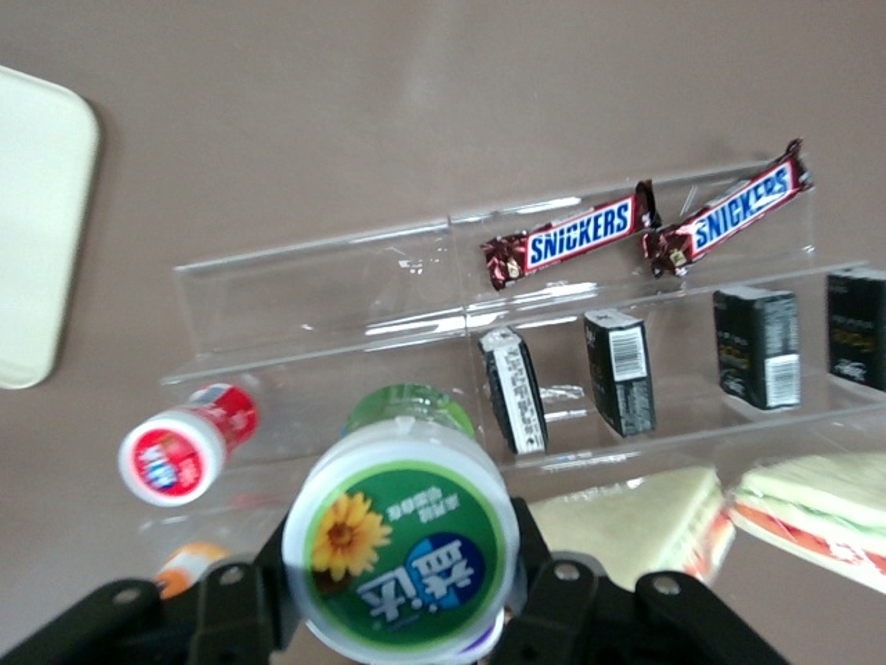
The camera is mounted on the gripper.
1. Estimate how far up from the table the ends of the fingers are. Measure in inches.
~12.6 inches.
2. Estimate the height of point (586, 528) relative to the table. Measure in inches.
~7.2 inches.
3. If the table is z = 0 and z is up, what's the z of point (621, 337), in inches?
~5.6 inches.
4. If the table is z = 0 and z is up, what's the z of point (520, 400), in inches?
~5.5 inches.
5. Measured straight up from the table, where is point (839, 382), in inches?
~3.9 inches.
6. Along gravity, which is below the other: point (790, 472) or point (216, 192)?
Point (216, 192).
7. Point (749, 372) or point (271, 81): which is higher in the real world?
Point (749, 372).
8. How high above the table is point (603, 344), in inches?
~5.3 inches.
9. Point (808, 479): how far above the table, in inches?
~7.0 inches.
